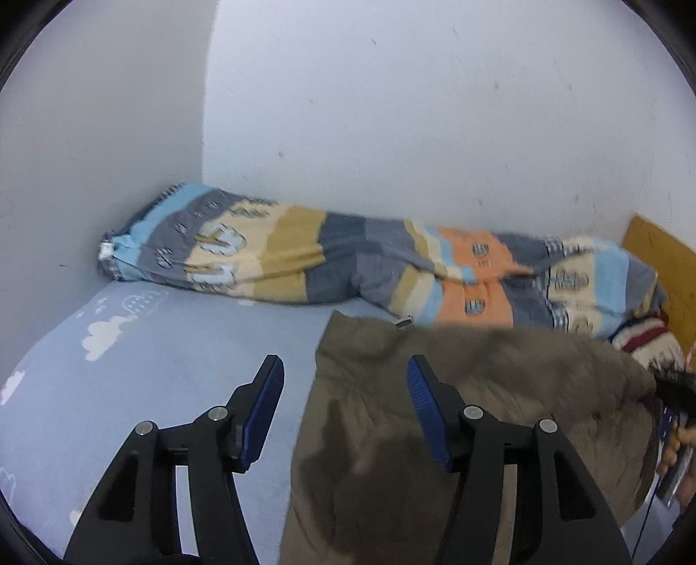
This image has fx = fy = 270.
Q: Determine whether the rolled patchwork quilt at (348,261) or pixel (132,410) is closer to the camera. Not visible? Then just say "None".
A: pixel (132,410)
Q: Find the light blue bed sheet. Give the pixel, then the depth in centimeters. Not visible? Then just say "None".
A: (174,361), 35.7 centimetres
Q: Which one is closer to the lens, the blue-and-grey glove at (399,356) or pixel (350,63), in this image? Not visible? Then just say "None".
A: None
